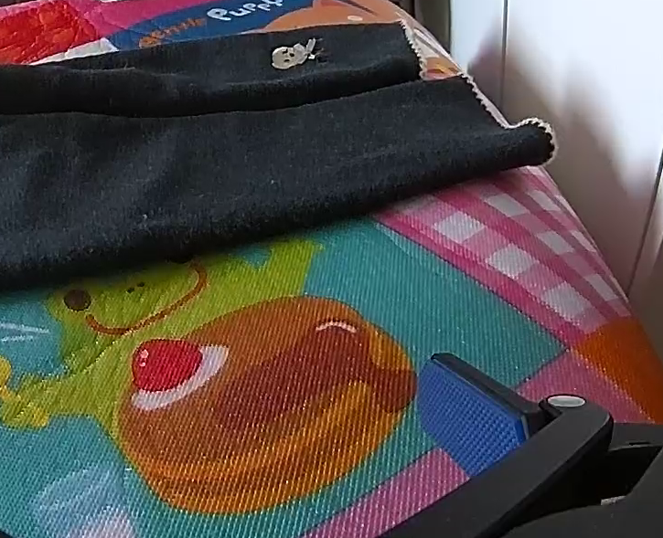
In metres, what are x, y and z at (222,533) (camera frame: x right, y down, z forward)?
(-0.026, 0.070, 0.168)

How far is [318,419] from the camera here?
0.196 m

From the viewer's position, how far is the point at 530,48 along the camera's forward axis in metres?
0.547

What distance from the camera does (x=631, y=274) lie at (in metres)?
0.343

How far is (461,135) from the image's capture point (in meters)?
0.310

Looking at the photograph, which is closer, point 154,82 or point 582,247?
point 582,247

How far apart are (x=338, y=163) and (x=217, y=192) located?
0.055 m

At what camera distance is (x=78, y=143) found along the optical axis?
31.7 cm

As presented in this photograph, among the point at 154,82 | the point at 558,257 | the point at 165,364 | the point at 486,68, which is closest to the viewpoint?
the point at 165,364

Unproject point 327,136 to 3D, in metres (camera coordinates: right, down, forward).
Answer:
(-0.001, -0.062, 0.319)

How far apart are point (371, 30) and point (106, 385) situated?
0.285 meters

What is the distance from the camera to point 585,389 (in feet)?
0.655

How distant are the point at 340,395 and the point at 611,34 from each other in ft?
0.921

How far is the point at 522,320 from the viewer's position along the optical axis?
0.737 feet

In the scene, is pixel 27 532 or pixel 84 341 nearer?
pixel 27 532

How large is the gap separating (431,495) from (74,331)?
0.138 meters

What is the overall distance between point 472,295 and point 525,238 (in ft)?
0.141

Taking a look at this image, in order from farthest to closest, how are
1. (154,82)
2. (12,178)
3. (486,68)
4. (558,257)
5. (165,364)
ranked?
(486,68)
(154,82)
(12,178)
(558,257)
(165,364)

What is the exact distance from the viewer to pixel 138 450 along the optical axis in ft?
0.625

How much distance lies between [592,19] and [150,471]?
363 mm

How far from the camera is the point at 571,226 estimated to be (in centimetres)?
29.3

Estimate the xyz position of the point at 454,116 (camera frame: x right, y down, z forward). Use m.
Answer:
(0.063, -0.074, 0.333)
